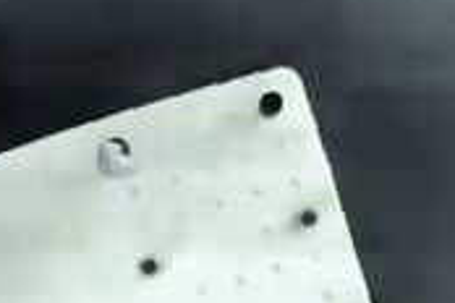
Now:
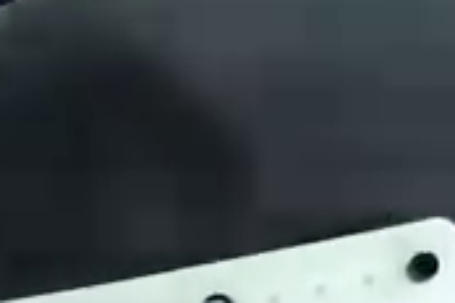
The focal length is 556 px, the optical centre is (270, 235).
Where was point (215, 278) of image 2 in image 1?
[112, 127]
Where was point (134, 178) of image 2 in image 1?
[42, 58]
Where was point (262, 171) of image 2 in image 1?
[144, 42]
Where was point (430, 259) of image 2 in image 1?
[276, 98]
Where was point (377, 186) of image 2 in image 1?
[235, 47]
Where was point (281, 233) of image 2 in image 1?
[161, 88]
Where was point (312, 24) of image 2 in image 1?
out of view
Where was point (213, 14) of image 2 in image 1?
out of view
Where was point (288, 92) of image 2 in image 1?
out of view
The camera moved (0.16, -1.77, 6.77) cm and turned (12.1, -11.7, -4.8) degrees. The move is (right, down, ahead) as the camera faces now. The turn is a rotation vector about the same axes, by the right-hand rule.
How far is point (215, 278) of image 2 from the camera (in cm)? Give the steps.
Match in image 1: (112, 127)
Lens distortion: too large to triangulate
Estimated depth ≈ 22.3 cm
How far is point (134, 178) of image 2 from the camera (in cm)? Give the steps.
Match in image 1: (42, 58)
Lens distortion: too large to triangulate
Estimated depth ≈ 24.6 cm
